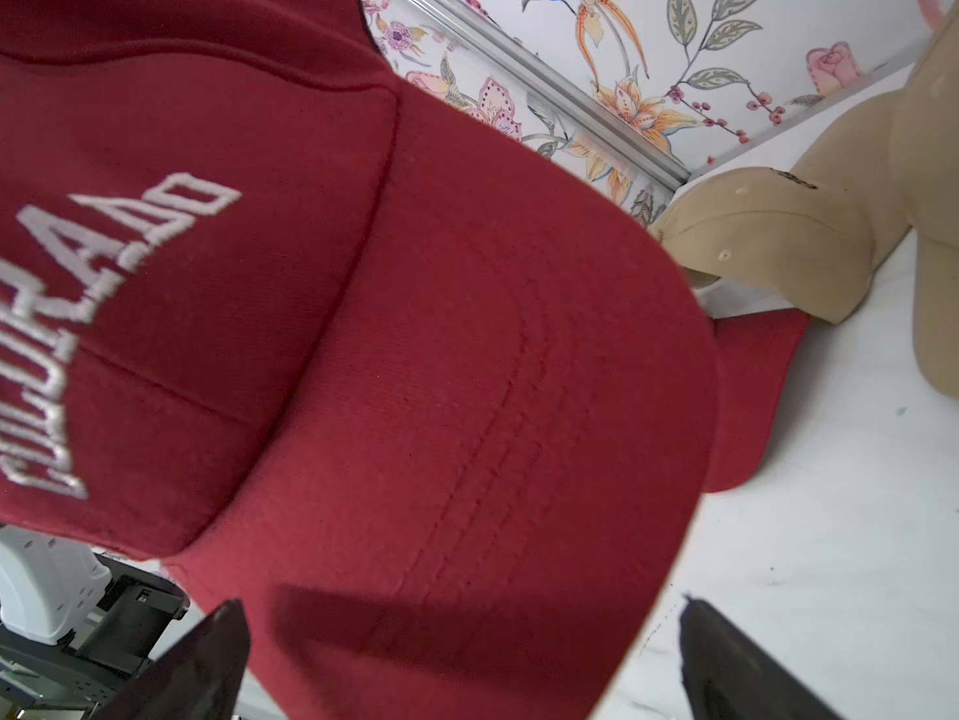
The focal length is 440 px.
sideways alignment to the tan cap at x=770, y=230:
0.22 m to the right
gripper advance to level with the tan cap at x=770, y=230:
0.26 m
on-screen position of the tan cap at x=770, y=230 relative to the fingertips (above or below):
above
